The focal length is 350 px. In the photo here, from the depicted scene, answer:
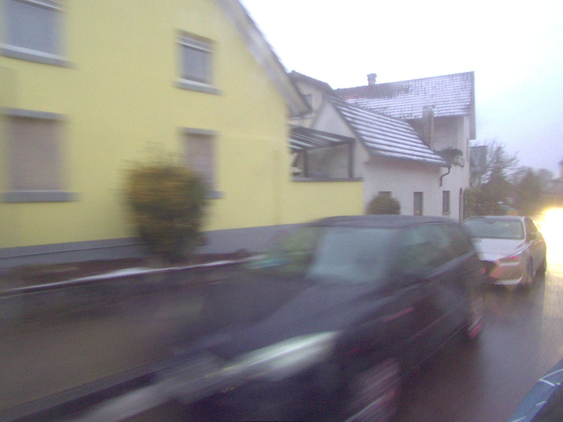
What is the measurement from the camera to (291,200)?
430 inches

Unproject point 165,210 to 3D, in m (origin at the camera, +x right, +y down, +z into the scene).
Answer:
(-2.22, 0.00, 6.60)

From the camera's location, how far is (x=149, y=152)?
8.11 meters

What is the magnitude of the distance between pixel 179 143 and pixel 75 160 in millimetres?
2368

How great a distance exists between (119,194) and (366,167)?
796cm

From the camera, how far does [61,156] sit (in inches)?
273

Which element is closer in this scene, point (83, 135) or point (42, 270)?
point (42, 270)

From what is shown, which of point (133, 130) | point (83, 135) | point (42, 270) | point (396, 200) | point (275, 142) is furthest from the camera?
point (396, 200)

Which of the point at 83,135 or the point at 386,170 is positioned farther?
the point at 386,170

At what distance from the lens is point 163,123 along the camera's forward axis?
8280 millimetres

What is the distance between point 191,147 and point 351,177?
18.3 feet

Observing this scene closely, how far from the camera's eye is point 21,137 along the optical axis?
6.52 m

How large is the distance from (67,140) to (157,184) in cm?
222

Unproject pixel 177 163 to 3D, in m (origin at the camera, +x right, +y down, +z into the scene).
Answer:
(-2.25, -0.99, 7.47)

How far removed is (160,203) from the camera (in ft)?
21.6

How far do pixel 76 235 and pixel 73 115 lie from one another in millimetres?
2393

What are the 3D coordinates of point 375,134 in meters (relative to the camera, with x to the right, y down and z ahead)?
(3.50, -2.72, 13.06)

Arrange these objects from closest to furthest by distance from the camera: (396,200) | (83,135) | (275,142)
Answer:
(83,135) < (275,142) < (396,200)

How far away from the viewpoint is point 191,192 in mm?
7132

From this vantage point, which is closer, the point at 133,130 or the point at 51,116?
the point at 51,116

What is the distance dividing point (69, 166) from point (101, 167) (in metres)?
0.61

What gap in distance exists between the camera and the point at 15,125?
6.45 meters

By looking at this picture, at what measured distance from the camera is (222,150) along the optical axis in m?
9.32
